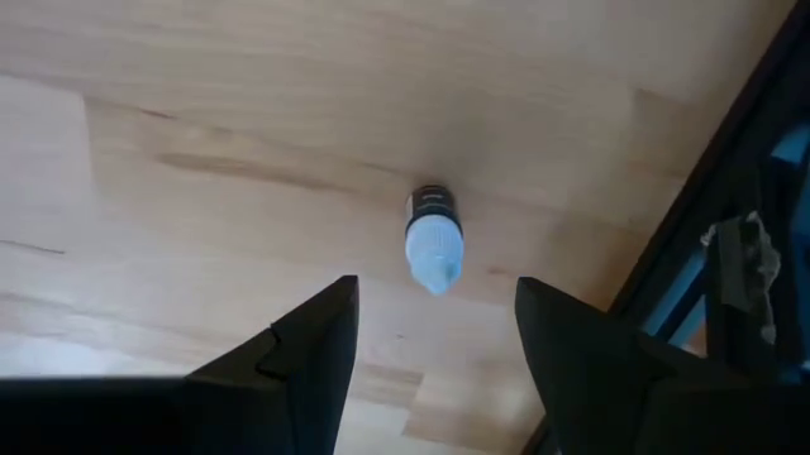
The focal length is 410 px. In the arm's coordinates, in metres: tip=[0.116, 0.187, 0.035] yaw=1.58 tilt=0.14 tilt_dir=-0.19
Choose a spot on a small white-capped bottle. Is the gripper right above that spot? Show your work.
Small white-capped bottle: pixel (434, 235)
Spot straight below the gripper: (442, 279)
Offset right in the picture ≈ -0.002 m
Offset up in the picture ≈ 0.008 m
Picture right, in the arm's axes = (cos(yaw), sin(yaw)) = (cos(1.58), sin(1.58)) = (-0.009, 1.000)
Picture up, in the arm's axes = (-sin(yaw), cos(yaw)) = (-1.000, -0.009)
Move = offset right × picture right + offset up × picture up = -0.002 × (-0.009, 1.000) + 0.008 × (-1.000, -0.009) = (-0.008, -0.002) m
Goal = tip + move = (0.116, 0.187) + (-0.008, -0.002) = (0.108, 0.185) m
Length of the move = √((-0.008)² + (-0.002)²) = 0.008 m
Lined up (within 0.02 m)? 0.008 < 0.02, so yes
